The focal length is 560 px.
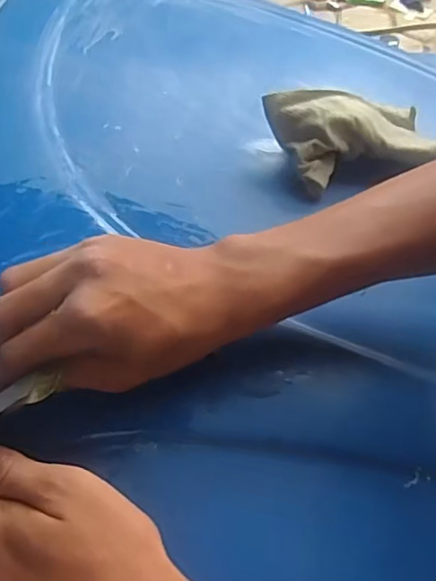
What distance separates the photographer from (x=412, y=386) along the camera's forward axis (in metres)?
0.36

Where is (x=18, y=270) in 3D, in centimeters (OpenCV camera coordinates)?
(-10.3, -1.0, 28.1)

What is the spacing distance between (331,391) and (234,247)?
0.11 m

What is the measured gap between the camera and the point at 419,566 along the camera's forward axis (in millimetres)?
313

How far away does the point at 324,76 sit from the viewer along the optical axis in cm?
54.1

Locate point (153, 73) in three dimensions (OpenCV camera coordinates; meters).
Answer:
(-0.057, -0.193, 0.485)

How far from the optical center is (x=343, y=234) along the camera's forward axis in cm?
31.1

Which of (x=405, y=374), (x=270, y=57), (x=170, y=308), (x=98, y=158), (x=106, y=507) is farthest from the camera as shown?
(x=270, y=57)

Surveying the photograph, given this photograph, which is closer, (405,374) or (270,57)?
(405,374)

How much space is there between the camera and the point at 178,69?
1.634ft

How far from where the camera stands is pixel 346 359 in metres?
0.35

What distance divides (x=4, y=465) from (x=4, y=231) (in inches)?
6.38

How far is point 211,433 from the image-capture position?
0.31 meters

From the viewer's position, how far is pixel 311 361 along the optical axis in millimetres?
345

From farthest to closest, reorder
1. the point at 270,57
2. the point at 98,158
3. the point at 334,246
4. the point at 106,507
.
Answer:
the point at 270,57 > the point at 98,158 > the point at 334,246 > the point at 106,507

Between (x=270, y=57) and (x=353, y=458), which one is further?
(x=270, y=57)

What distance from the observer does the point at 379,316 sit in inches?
14.86

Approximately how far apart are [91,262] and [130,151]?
0.18 meters

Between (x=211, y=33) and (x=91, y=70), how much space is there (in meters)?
0.16

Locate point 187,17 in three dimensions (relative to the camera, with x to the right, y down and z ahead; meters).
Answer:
(-0.032, -0.289, 0.576)

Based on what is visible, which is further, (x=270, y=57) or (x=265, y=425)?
(x=270, y=57)

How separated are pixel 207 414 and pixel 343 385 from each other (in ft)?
0.28

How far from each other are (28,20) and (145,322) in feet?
1.25
